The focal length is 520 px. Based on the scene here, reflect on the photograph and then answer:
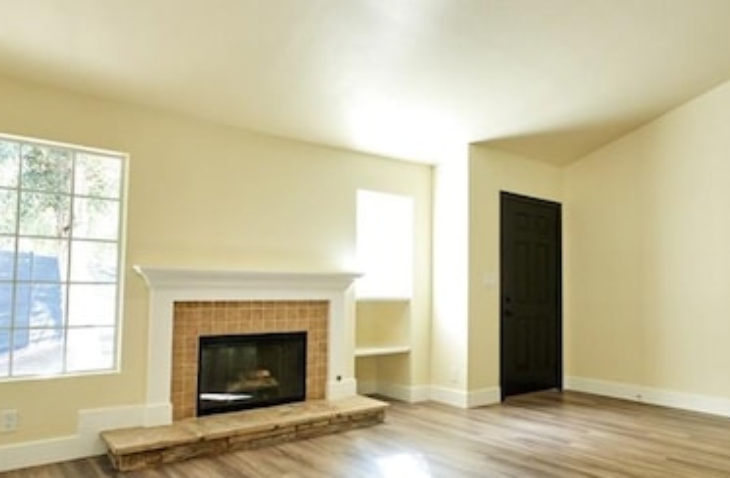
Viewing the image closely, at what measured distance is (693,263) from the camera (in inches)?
185

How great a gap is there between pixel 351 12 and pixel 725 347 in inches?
168

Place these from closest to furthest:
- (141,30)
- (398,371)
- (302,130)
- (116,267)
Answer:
(141,30), (116,267), (302,130), (398,371)

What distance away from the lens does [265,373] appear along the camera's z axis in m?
4.42

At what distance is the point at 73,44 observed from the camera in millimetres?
3248

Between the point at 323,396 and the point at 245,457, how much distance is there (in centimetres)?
118

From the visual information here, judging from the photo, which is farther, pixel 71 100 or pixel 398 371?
pixel 398 371

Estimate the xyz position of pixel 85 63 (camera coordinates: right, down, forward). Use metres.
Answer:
(-1.69, -1.06, 3.44)

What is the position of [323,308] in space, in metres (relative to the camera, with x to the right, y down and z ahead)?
(-0.35, 0.64, 4.68)

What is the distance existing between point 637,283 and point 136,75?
484 centimetres

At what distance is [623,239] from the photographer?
5330 mm

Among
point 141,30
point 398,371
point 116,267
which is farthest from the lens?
point 398,371

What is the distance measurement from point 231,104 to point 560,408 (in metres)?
3.97

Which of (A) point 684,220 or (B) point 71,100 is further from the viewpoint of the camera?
(A) point 684,220

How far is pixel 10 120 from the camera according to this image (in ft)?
11.7

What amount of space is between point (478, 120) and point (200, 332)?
2.94 metres

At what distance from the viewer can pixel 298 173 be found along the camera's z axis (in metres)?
4.72

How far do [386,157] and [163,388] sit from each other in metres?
2.91

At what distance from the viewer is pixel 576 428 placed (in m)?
4.06

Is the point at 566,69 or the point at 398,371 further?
the point at 398,371

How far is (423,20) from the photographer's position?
3323 millimetres

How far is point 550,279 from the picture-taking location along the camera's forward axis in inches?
227

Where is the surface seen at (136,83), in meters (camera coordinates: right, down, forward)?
(-1.50, -1.02, 3.69)
